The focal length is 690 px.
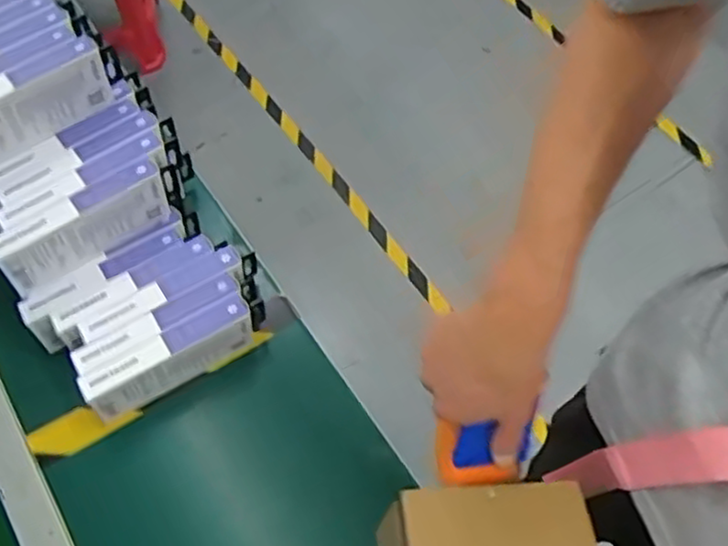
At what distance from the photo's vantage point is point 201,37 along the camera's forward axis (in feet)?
6.550

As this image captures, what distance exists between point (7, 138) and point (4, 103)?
0.141ft

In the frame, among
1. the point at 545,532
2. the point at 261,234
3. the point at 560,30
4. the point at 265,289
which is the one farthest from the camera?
the point at 560,30

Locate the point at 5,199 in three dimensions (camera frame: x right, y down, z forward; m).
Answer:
(-0.345, -0.071, 0.645)

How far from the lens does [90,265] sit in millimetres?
694

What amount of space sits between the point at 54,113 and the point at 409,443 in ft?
4.346

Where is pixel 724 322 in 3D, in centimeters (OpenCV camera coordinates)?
(21.3, 3.0, 42.6)

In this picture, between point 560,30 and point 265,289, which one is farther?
point 560,30

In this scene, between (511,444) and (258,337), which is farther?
(258,337)

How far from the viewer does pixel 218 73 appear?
1.940 meters

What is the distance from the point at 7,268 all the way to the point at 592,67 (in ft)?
1.751

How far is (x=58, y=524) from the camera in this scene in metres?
0.633

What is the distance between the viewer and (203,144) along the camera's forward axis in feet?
6.165

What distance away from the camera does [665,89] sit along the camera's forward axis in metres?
0.442

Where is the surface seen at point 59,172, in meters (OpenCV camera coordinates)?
(-0.299, -0.099, 0.665)

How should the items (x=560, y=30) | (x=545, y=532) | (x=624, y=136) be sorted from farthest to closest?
1. (x=560, y=30)
2. (x=545, y=532)
3. (x=624, y=136)

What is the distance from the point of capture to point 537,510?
0.516m

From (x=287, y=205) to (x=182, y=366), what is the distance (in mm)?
1264

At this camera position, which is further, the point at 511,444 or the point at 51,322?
the point at 51,322

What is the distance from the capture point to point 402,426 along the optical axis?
5.850ft

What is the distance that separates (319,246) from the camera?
1.895m

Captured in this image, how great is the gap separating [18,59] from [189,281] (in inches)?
10.56

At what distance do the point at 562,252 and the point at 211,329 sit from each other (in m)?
0.361
